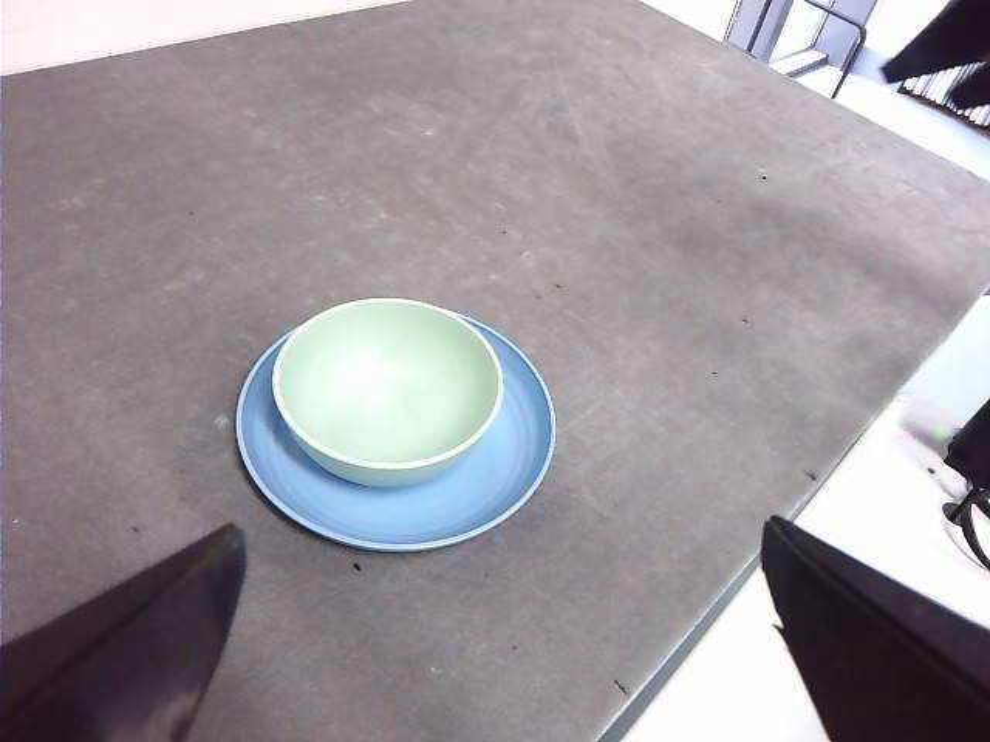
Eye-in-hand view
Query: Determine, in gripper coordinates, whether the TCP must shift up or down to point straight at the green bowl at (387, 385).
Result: down
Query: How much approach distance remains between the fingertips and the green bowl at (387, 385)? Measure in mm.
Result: 344
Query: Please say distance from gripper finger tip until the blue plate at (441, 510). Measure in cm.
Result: 31.2
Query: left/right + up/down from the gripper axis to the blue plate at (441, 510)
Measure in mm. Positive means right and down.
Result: (-41, 158)
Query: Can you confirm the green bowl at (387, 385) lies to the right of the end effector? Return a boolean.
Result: false
